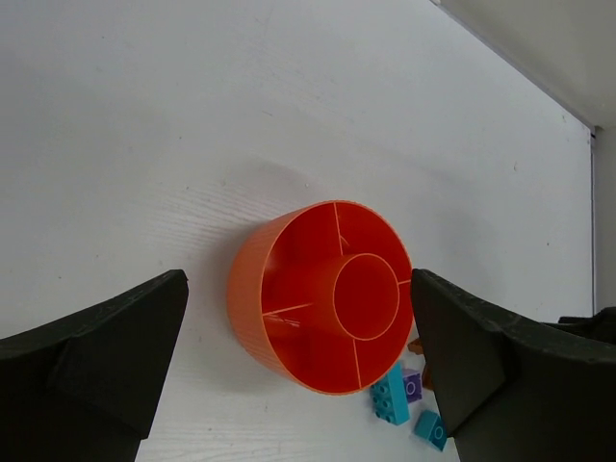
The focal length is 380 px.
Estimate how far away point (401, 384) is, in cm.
39.2
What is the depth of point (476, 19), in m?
0.593
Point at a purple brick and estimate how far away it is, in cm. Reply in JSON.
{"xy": [411, 377], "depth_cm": 41.7}
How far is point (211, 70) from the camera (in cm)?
34.8
